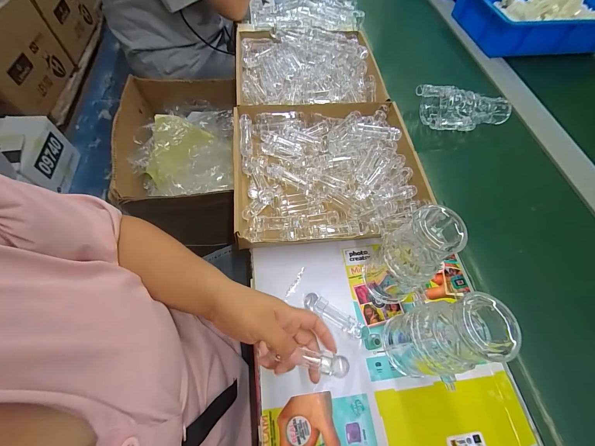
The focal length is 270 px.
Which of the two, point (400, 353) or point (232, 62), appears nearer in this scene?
point (400, 353)

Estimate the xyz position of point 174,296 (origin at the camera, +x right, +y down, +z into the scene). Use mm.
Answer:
(-142, 84, 313)

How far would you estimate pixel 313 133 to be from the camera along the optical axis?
521mm

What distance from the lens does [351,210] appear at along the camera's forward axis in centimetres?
45.9

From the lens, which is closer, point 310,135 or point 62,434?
point 62,434

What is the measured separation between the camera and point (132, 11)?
0.735 metres

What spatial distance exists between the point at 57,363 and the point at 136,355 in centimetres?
5.6

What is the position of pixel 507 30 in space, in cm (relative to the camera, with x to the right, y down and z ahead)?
(55.0, -50.7, 71.4)

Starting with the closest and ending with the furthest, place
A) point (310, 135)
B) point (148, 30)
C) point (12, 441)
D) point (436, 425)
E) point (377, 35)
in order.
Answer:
point (12, 441)
point (436, 425)
point (310, 135)
point (148, 30)
point (377, 35)

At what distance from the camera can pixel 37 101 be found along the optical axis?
4.486 feet

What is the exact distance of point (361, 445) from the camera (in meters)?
0.321

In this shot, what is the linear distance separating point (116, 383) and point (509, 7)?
3.984 ft

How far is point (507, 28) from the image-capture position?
0.713 meters

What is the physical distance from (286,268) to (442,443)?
287 mm

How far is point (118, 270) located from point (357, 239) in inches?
12.97

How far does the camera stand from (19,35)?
4.247ft

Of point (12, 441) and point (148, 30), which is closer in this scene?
point (12, 441)

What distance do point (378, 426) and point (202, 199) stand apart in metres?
0.506

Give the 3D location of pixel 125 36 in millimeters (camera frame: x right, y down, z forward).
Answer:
(-498, -541, 786)

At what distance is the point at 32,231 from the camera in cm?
20.1

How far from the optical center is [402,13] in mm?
1115

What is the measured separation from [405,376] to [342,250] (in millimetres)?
191

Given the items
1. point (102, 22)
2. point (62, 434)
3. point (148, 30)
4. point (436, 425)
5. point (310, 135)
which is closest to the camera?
point (62, 434)
